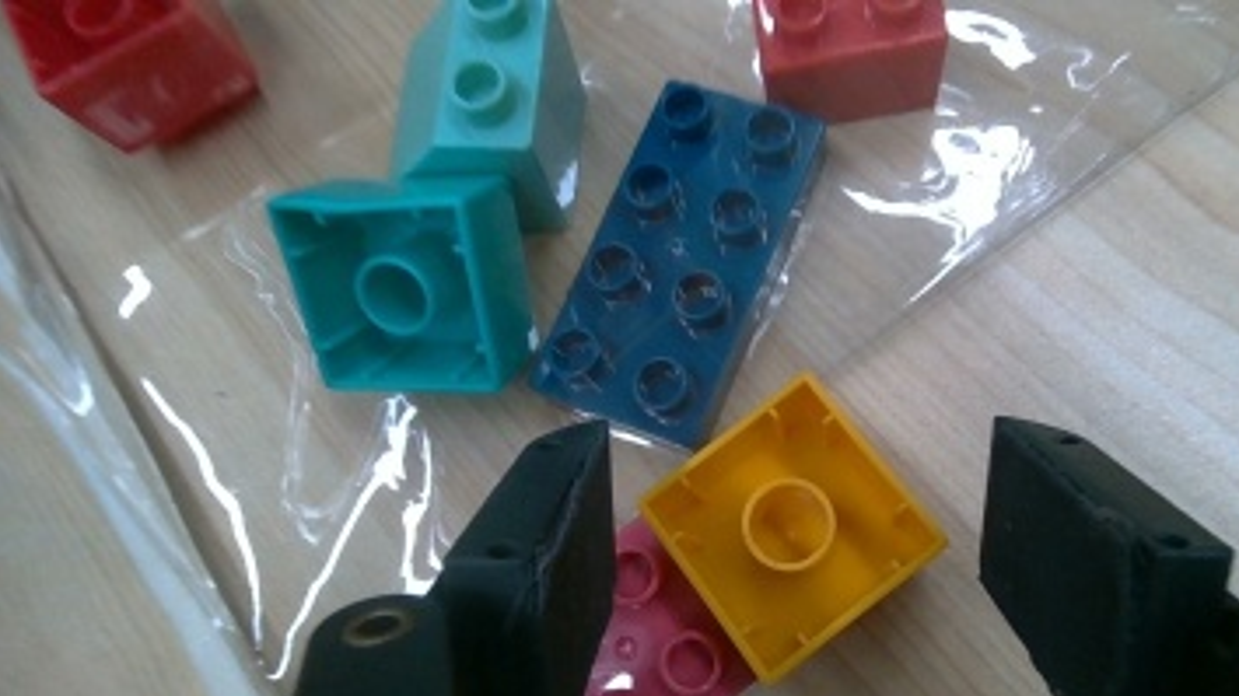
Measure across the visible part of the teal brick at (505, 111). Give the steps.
Real size ≈ 3.2 cm
Endpoints: (399, 99), (584, 120)
Size in pixels = √((584 − 399)² + (120 − 99)²) = 186 px
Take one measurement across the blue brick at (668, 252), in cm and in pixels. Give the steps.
Real size ≈ 3.1 cm
Endpoints: (602, 224), (763, 293)
Size in pixels = √((763 − 602)² + (293 − 224)²) = 175 px
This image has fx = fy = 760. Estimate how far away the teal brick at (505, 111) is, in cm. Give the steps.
Depth = focal length × real size / size in pixels = 760 × 3.2 / 186 = 13.1 cm
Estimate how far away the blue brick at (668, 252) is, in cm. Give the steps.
Depth = focal length × real size / size in pixels = 760 × 3.1 / 175 = 13.5 cm
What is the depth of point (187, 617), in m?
0.137
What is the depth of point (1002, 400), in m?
0.129
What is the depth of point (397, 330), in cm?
12.2
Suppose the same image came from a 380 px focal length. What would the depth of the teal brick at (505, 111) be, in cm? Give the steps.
Depth = focal length × real size / size in pixels = 380 × 3.2 / 186 = 6.5 cm
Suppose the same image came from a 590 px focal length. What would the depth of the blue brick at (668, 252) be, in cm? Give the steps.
Depth = focal length × real size / size in pixels = 590 × 3.1 / 175 = 10.5 cm
